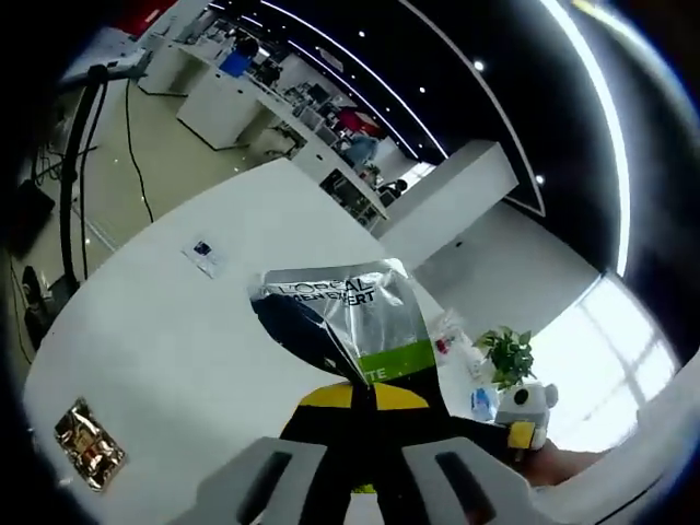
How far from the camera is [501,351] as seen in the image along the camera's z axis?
37.90 inches

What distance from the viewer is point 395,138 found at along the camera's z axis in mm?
5323

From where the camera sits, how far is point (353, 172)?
2951 millimetres

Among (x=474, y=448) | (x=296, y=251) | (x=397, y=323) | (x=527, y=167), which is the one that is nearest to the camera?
(x=474, y=448)

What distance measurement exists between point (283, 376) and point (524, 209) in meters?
4.062

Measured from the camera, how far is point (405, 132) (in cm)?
516.2

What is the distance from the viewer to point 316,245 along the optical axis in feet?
1.890

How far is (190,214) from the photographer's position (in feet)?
0.926

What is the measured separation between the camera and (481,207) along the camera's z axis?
265.7cm

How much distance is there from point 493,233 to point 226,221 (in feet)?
12.287

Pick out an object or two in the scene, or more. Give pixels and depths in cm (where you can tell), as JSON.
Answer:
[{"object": "small gold packet", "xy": [88, 442]}, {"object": "white counter", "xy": [164, 328], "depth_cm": 16.7}, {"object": "silver sachet", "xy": [348, 317], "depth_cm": 11.6}]

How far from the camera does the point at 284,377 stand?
0.851ft

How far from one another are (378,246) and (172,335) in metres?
1.012

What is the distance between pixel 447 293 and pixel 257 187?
3150 mm

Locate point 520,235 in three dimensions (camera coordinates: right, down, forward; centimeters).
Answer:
(238.0, -62.5, 281.2)

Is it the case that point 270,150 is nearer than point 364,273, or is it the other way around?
point 364,273

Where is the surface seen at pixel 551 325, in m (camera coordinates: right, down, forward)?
(2.150, 0.537, 1.895)

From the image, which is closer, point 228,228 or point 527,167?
point 228,228
